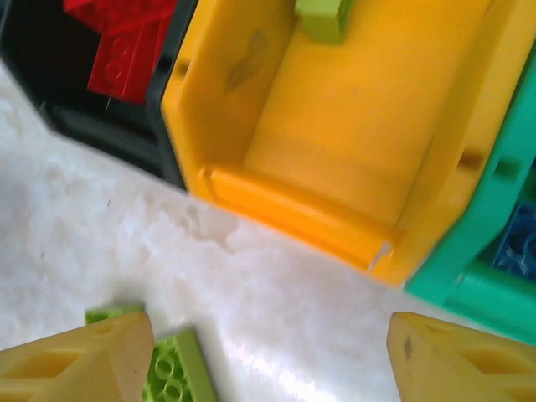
Gripper direction (vertical, image) to get away from the orange-yellow bin at (353, 146): down.
best vertical move in the frame to get closer to the lime green lego at (324, 18): up
